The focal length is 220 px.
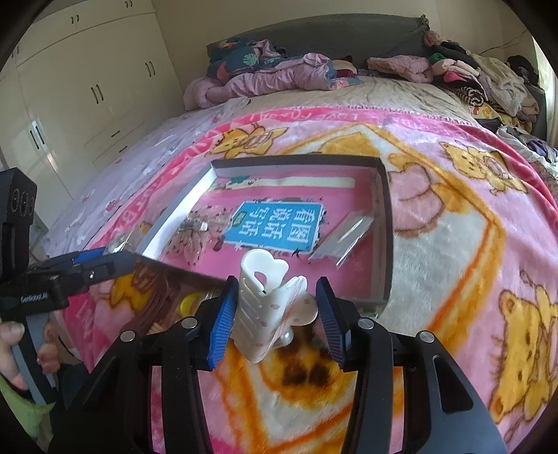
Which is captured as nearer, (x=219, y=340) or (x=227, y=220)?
(x=219, y=340)

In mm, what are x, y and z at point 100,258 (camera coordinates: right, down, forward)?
(-128, 21, 116)

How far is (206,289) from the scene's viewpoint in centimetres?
21.4

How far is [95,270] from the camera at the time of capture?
108 mm

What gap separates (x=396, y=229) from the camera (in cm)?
23.1

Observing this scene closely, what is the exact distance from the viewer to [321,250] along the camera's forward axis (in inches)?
8.71

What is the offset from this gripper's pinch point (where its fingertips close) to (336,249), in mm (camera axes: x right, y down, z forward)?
(57, -17, 77)

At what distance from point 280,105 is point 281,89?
1.289 feet

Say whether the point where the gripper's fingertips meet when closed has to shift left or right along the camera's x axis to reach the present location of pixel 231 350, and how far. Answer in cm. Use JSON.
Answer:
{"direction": "left", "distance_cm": 4.4}

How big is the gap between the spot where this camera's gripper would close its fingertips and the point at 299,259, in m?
0.104

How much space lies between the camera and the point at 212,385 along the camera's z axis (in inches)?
6.03

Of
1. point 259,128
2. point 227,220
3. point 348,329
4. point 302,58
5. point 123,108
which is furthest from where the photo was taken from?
point 123,108

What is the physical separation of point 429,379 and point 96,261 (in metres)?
0.192

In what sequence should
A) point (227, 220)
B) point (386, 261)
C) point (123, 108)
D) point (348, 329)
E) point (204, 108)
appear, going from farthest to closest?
point (123, 108) > point (204, 108) > point (227, 220) > point (386, 261) > point (348, 329)

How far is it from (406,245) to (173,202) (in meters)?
0.332

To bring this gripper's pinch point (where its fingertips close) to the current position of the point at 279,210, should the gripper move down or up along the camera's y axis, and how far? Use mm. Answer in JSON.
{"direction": "up", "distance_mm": 63}

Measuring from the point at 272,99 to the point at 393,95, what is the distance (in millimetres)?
602

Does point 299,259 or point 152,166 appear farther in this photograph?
point 152,166

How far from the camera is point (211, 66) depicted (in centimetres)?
113.3

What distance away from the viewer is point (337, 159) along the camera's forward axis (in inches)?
12.05

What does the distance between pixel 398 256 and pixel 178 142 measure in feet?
2.686

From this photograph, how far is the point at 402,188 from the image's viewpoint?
0.909 ft

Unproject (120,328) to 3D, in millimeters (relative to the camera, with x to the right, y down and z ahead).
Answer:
(-209, 132, 207)

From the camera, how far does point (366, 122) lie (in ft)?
1.565

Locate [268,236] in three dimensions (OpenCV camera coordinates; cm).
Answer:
(-1.0, 0.8, 26.1)

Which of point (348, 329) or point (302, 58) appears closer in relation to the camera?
point (348, 329)
